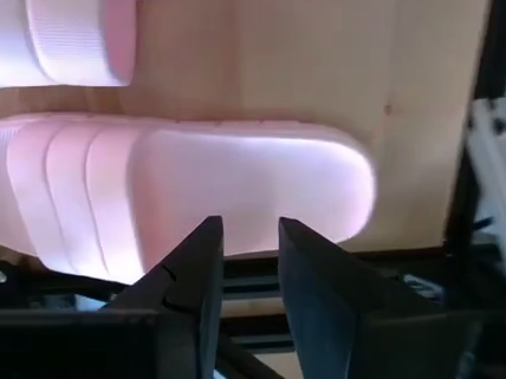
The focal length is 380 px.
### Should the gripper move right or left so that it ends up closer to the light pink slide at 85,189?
left

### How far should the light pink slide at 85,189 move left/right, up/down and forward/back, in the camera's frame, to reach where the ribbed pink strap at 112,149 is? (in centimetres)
1.5 to the right; 2.0 up; 0.4 back

